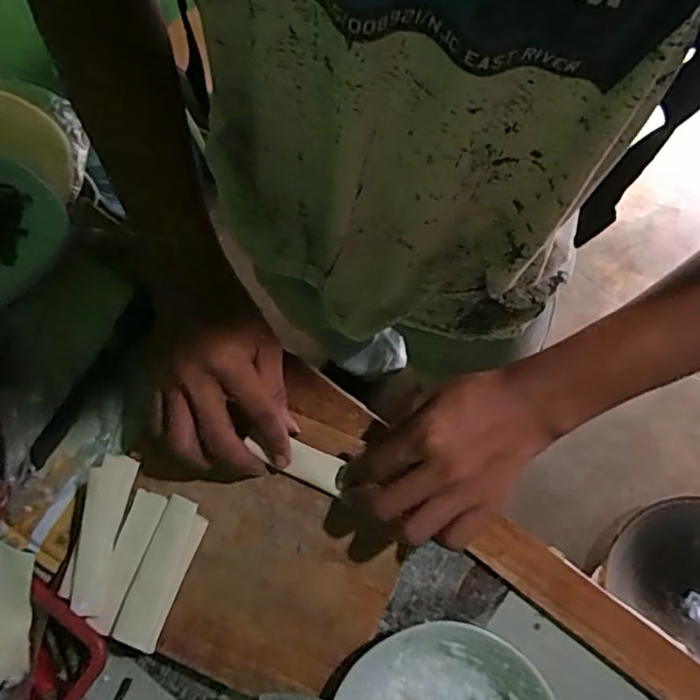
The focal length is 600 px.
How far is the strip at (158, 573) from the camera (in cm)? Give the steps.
Edge pixels: (191, 501), (128, 647)
Real size ≈ 11.3 cm
Size in the image = √((191 - 128)² + (647 - 501)²) = 159 px
Depth = focal length · real size / size in the image = 600 · 11.3 / 159 = 42.6 cm
